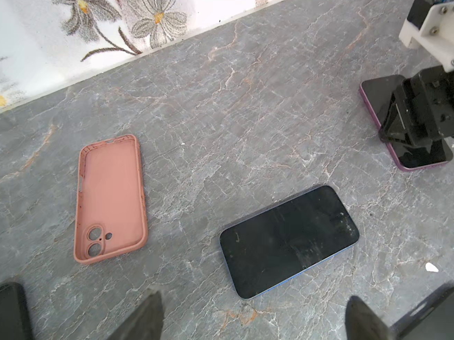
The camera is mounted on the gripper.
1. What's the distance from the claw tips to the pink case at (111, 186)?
About 0.268 m from the pink case at (111, 186).
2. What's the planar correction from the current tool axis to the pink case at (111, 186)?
Go 0.176 m to the left and 0.057 m down.
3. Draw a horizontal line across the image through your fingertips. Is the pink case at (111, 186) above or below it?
The pink case at (111, 186) appears above the fingertips in the image.
